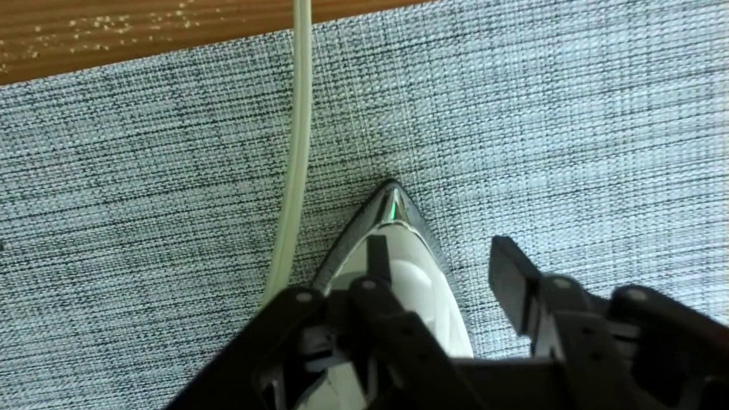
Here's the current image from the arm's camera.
estimated 3D distance, pixel <583, 62> to pixel <82, 50>: 24.3 cm.
estimated 3D distance, pixel <592, 42> to pixel <317, 232>: 16.6 cm.
estimated 3D distance, pixel <13, 40> to pixel <104, 62>: 4.2 cm.
depth of pixel <317, 232>: 23.0 cm.
pixel <13, 40> depth: 20.5 cm.
pixel <592, 42> z distance from camera: 21.1 cm.
camera depth of pixel <583, 62>: 21.3 cm.
pixel <177, 197> distance from lens: 22.3 cm.
